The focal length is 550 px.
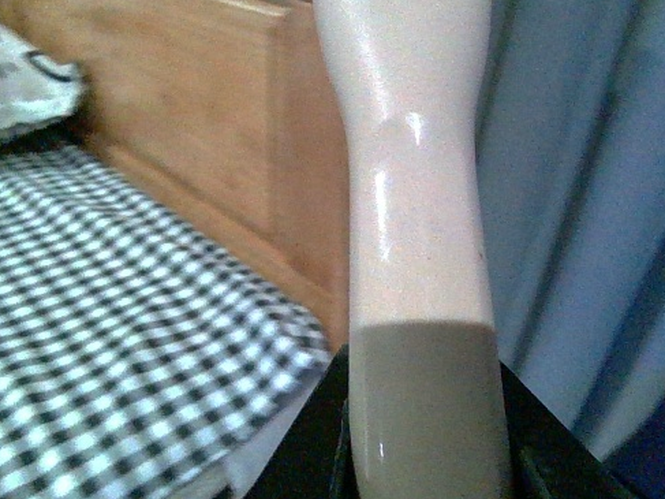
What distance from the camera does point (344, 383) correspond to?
0.284ft

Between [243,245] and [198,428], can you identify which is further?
[243,245]

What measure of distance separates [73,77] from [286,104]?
36.9 cm

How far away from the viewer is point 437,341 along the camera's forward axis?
7.5 centimetres

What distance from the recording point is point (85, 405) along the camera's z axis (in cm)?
40.6

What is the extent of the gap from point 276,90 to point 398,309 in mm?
423

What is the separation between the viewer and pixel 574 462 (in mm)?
68

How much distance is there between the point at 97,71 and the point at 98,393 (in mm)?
413

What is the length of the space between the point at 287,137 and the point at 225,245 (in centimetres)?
16.3

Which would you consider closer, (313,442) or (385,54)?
(313,442)

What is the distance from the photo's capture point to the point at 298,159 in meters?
0.469

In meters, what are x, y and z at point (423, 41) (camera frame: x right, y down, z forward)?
(0.016, -0.036, 0.094)

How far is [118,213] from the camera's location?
0.647 m

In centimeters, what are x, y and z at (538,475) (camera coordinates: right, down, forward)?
(2.6, 2.8, 6.6)

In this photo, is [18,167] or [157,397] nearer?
[157,397]

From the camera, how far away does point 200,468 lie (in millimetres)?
373

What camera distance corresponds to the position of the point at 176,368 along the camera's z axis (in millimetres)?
439
